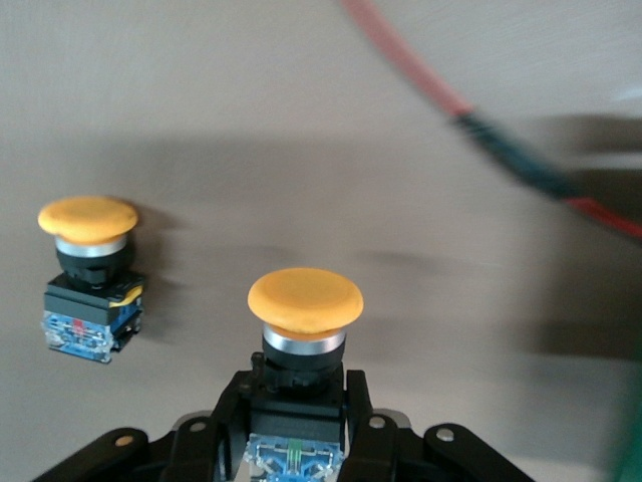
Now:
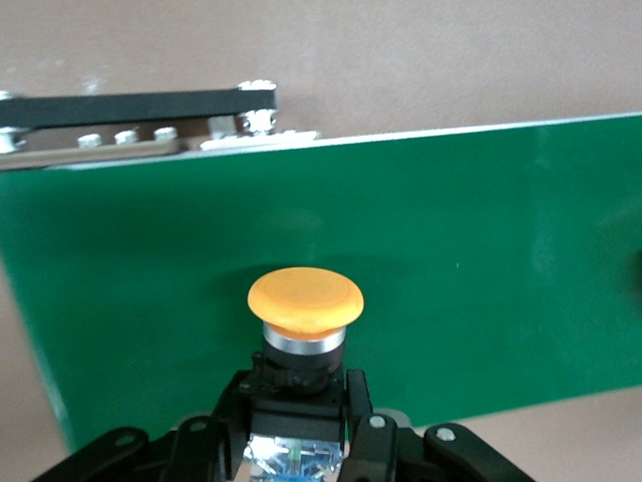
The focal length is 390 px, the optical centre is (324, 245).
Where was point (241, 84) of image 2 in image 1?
out of view
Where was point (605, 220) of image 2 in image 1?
out of view
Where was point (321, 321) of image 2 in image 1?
moved
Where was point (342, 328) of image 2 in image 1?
moved
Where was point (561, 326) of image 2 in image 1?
out of view
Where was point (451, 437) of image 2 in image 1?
on the gripper
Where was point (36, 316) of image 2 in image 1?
out of view
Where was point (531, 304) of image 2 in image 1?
out of view
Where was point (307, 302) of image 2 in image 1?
moved
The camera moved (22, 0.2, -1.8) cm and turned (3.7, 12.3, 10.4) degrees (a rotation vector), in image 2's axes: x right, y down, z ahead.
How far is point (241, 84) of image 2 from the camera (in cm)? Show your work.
Match in image 1: out of view, so can't triangulate
Depth ≈ 20.9 cm
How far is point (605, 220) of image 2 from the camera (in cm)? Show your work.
Match in image 1: out of view, so can't triangulate
Depth ≈ 18.4 cm
